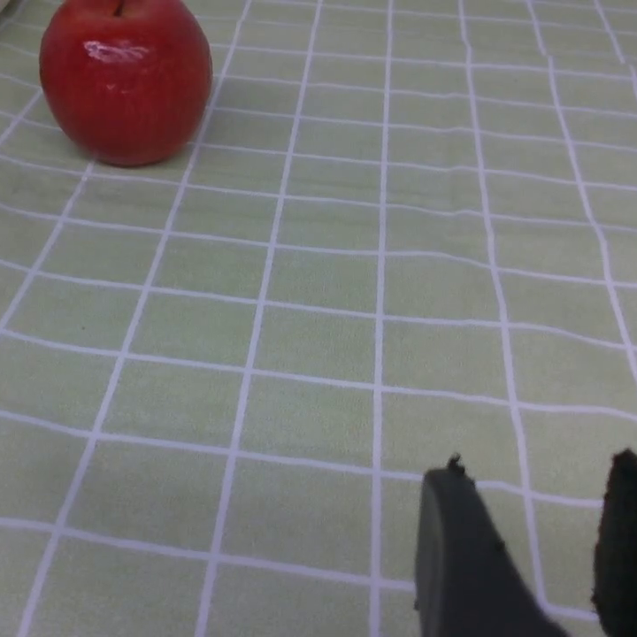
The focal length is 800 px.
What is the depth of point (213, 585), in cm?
23.2
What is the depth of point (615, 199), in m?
0.38
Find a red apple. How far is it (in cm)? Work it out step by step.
Location: (123, 51)
Edges: (42, 83), (211, 83)
Size in the image = 211 - 42 = 169 px
Actual size ≈ 7.8 cm
Distance = focal length * actual size / size in the image = 800 * 7.8 / 169 = 36.9 cm
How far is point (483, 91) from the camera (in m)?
0.46
